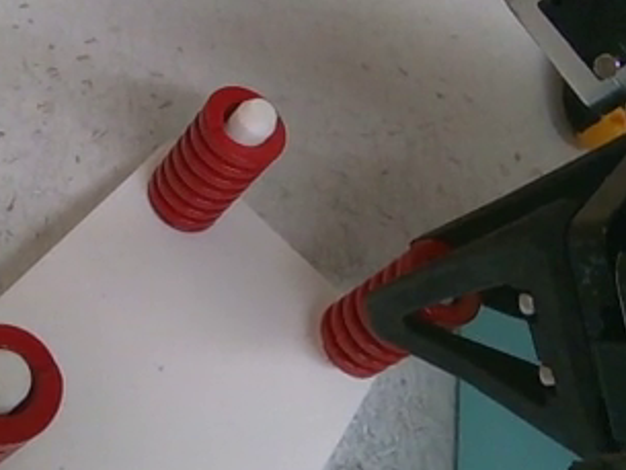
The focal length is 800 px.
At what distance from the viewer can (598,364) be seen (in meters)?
0.204

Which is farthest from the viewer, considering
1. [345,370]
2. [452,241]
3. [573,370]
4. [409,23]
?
[409,23]

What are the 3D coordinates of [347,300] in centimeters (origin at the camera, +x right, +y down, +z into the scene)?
(1.1, 2.3, 28.4)

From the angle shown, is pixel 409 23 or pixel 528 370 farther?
pixel 409 23

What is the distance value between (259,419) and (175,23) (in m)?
0.184

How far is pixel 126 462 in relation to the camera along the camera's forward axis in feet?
0.803

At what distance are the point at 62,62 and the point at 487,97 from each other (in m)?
0.247

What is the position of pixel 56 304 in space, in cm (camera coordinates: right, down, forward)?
(-8.4, 2.3, 25.4)

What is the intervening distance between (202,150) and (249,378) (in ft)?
0.270

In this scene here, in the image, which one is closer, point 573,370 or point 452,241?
point 573,370

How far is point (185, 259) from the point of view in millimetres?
289

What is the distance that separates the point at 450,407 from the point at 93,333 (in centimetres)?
16.1

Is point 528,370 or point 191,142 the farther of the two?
point 191,142

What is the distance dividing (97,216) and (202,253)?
0.042m

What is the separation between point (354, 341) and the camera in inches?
11.06

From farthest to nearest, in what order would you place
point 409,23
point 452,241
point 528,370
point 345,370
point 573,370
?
point 409,23, point 345,370, point 452,241, point 528,370, point 573,370

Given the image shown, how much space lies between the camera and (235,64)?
0.367 metres

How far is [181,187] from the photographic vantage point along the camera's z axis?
0.274 meters

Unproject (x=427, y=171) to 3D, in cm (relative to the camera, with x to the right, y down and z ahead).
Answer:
(5.5, -3.2, 40.7)

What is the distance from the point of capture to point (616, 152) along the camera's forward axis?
8.92 inches

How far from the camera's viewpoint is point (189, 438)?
26.0cm

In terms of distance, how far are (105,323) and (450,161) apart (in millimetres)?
221

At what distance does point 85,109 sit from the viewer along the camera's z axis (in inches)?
12.16
